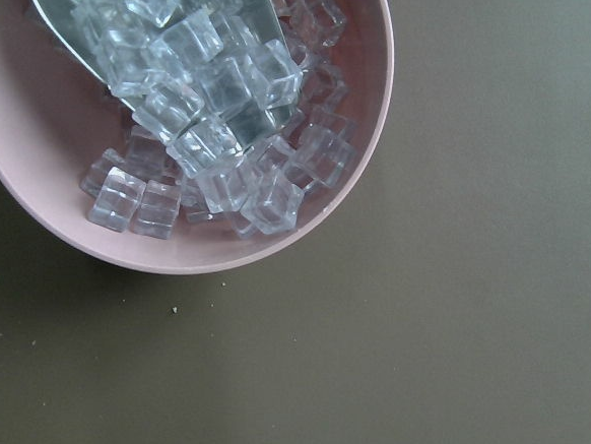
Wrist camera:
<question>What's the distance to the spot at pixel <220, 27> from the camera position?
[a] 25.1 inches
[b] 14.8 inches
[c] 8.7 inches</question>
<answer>[c] 8.7 inches</answer>
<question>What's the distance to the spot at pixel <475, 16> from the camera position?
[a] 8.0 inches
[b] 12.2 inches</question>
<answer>[b] 12.2 inches</answer>
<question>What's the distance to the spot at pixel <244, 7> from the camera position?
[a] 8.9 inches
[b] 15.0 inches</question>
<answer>[a] 8.9 inches</answer>
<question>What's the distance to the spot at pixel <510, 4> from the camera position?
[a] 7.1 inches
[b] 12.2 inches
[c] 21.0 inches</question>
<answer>[b] 12.2 inches</answer>
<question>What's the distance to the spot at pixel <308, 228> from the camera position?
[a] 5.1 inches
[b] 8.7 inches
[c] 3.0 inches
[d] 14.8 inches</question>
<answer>[b] 8.7 inches</answer>
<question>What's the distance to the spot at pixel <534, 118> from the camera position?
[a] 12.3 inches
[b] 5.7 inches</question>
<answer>[a] 12.3 inches</answer>
